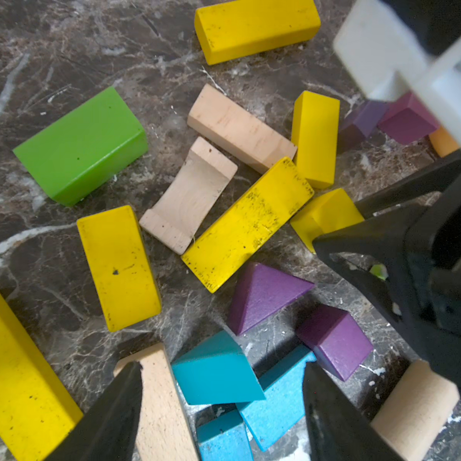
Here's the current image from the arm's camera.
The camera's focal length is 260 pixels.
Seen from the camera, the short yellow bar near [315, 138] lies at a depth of 0.185 metres.
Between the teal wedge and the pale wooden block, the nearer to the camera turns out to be the teal wedge.
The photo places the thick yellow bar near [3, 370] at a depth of 0.133 metres.
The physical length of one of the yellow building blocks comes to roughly 0.058 metres.
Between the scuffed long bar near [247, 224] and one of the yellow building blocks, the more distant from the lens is the scuffed long bar.
